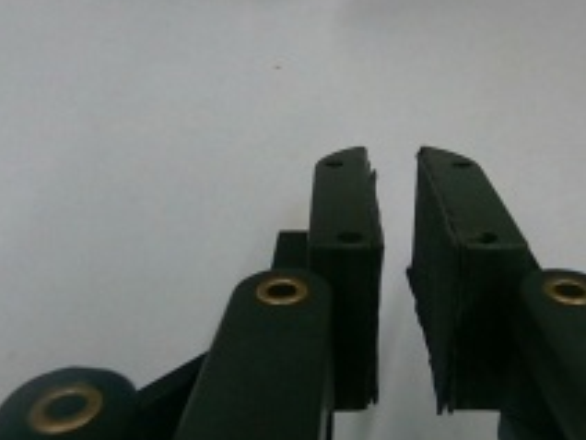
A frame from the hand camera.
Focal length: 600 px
Query: Work out how far the spot at column 523, row 125 is from the camera's viewpoint. No need to be exact. Reply in plain English.
Result: Depth: 16 centimeters.
Query: Verify: the spot at column 266, row 430 has smaller depth from the camera than the spot at column 194, row 45.
Result: Yes
Query: Which is at a greater distance from the camera, the spot at column 427, row 37 or the spot at column 576, row 289? Reply in plain English.
Result: The spot at column 427, row 37.
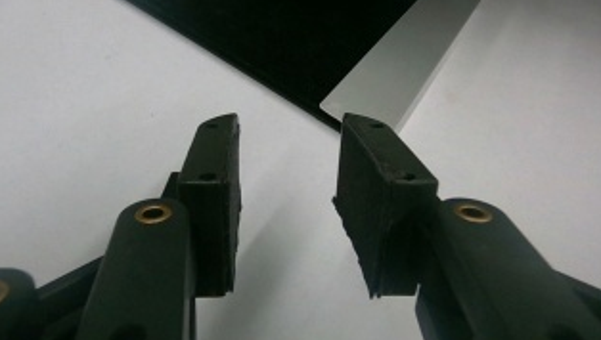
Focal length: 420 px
Query: Work out how far the spot at column 513, row 253 is from the camera's viewpoint. No need to be exact. Reply in plain English.
Result: Depth: 7 centimeters.
Query: Verify: the spot at column 215, row 75 has smaller depth from the camera than the spot at column 282, row 222.
Result: No
Query: Which is at a greater distance from the camera, the spot at column 257, row 239 or the spot at column 198, row 94? Reply in plain English.
Result: The spot at column 198, row 94.
